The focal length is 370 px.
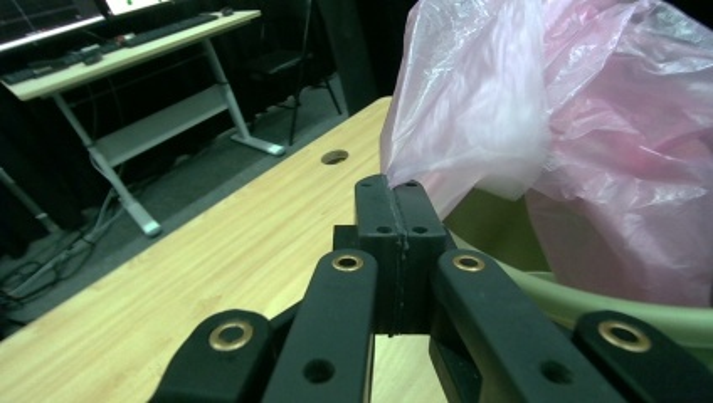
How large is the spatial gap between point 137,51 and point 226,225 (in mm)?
1396

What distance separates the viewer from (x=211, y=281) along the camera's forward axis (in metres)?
0.455

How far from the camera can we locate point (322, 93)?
8.576ft

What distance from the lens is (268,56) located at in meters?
2.102

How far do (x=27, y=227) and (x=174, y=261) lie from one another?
1858 millimetres

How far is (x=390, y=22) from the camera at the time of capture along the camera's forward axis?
4.772 feet

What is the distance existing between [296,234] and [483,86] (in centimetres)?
38.6

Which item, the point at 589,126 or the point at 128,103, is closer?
the point at 589,126

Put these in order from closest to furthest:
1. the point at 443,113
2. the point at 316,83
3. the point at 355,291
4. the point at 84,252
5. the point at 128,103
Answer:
the point at 355,291
the point at 443,113
the point at 84,252
the point at 128,103
the point at 316,83

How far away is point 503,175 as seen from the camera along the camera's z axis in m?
0.142

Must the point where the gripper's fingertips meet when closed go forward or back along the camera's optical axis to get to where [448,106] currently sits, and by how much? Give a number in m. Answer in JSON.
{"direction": "forward", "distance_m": 0.028}

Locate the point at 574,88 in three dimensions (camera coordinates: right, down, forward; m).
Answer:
(0.093, -0.049, 0.156)

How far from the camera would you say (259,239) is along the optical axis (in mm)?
502

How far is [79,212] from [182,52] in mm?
997

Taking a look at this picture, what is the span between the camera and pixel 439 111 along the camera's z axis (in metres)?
0.141

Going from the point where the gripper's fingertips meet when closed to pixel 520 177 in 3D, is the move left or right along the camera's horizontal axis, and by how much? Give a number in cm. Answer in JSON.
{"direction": "right", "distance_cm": 5.6}

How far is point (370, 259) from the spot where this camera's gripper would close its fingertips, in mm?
37

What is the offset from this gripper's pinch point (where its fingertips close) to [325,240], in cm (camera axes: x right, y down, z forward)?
(-5.0, 4.3, 36.2)

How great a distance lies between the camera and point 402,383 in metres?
0.314

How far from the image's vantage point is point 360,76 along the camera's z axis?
5.333ft

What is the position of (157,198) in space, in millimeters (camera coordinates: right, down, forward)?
(-1059, -16, 1932)

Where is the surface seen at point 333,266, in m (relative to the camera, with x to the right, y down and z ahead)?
(-0.005, 0.013, 0.075)

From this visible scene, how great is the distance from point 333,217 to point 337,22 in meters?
1.248

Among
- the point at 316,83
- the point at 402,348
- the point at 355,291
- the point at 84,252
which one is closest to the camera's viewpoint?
the point at 355,291

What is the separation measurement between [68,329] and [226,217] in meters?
0.232

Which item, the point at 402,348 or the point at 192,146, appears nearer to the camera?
the point at 402,348
